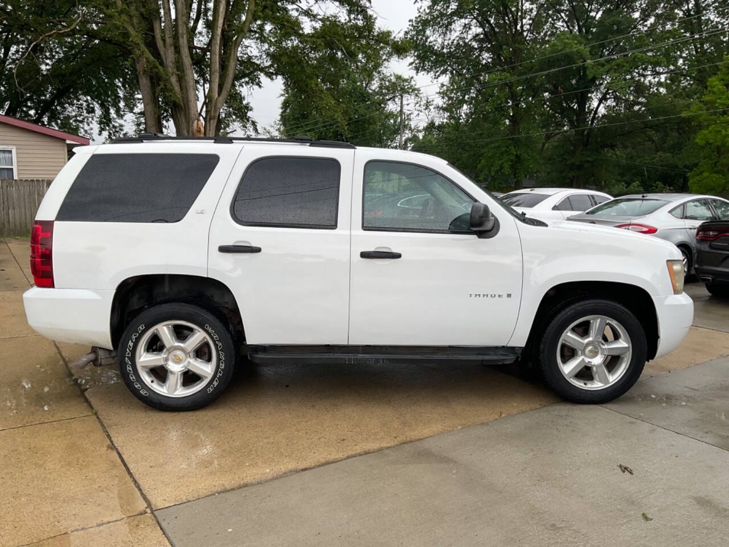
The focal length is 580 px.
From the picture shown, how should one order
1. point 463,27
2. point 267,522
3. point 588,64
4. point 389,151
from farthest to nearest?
point 463,27 → point 588,64 → point 389,151 → point 267,522

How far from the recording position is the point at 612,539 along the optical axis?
9.02 feet

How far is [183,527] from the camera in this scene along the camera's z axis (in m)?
2.83

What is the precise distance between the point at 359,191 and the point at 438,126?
3877 centimetres

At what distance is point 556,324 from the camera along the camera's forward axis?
4328mm

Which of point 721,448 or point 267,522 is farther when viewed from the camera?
point 721,448

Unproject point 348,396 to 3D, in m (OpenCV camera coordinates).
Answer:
(-0.13, 0.99, 4.64)

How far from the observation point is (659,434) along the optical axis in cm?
397

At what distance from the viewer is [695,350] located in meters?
6.14

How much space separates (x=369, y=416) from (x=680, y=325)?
2475 mm

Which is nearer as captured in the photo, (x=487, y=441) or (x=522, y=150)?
(x=487, y=441)

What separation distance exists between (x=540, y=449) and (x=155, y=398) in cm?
267

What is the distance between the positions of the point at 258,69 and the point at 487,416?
57.5 feet

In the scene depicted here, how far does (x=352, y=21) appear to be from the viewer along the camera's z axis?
18609 millimetres

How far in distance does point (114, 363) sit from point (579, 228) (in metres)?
3.71

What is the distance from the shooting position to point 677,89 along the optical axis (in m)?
33.9

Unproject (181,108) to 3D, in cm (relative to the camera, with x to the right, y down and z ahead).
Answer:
(-500, -451, 1585)

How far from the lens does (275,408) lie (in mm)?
4367

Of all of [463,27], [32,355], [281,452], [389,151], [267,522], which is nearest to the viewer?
[267,522]

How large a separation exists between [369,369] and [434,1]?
34.7 meters

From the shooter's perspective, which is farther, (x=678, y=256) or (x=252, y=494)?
(x=678, y=256)

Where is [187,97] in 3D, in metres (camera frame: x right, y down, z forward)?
(-4.81, -4.78, 15.70)

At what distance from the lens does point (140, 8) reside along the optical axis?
1572 cm
